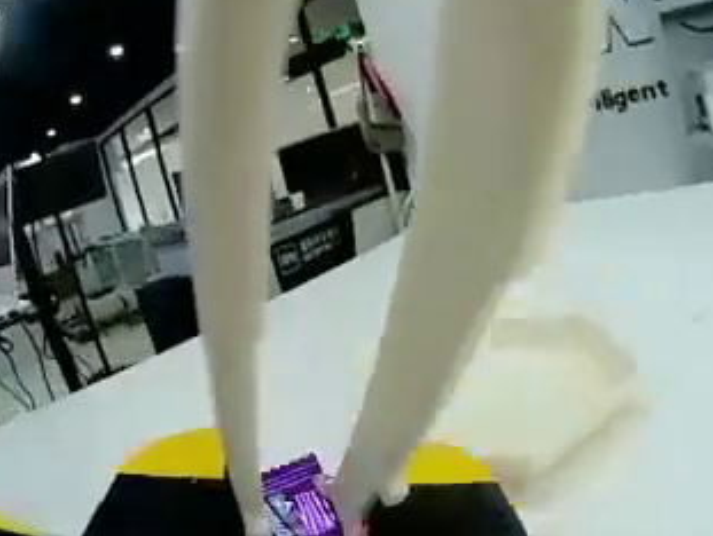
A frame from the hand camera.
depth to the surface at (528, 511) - 26 centimetres
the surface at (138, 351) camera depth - 306 centimetres
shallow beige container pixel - (558, 379)
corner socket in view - NO
